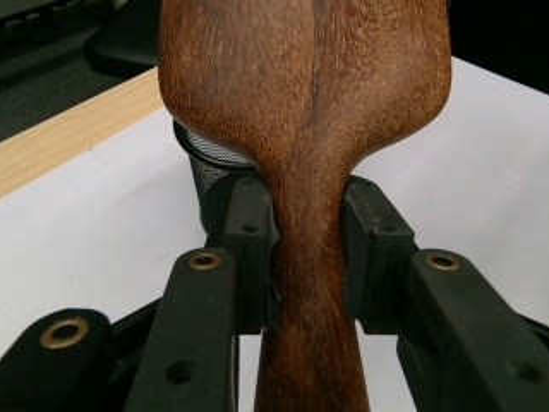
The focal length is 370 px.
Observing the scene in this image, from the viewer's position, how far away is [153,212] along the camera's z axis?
30.7 centimetres

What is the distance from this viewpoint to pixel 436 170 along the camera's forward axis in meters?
0.340

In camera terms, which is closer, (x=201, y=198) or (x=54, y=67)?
(x=201, y=198)

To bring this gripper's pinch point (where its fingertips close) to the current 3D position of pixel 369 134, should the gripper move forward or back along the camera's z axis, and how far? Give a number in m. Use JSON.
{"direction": "back", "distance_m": 0.026}

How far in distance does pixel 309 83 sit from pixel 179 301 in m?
0.054

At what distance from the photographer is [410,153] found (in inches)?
13.91

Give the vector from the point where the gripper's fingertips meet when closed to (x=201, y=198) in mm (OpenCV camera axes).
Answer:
(-62, -7, 148)

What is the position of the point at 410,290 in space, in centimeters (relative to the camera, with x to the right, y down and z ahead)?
(2.6, 1.6, 7.1)

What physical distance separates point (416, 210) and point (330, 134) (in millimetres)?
253

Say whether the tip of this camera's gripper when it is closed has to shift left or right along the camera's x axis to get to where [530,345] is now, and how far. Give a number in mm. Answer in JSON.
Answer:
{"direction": "right", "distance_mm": 25}

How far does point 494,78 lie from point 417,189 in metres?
0.223

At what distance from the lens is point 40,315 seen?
25.2cm

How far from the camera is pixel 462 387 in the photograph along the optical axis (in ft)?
0.171

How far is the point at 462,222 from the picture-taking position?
304mm

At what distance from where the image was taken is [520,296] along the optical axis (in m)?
0.265

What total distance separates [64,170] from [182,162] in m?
0.105

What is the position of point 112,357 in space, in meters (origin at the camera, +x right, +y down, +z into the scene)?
(-0.027, 0.026, 0.063)

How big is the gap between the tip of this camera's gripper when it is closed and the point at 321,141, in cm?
3.2

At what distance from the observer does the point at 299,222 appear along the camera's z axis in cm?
8.7

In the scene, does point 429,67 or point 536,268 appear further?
point 536,268

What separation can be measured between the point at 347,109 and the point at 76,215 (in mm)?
285

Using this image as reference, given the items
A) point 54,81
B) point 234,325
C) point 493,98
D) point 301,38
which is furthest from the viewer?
point 54,81

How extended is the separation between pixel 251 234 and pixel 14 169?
38.1 cm

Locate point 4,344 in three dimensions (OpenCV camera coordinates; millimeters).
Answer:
(-174, 89, 240)

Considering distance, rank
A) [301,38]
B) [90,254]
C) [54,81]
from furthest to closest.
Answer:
[54,81], [90,254], [301,38]

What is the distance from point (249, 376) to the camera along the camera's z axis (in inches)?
9.00
